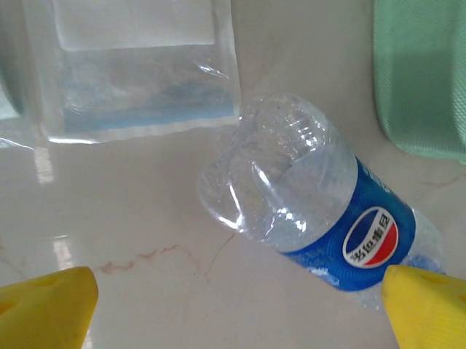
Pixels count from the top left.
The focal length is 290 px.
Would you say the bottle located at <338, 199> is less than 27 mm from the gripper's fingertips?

nope

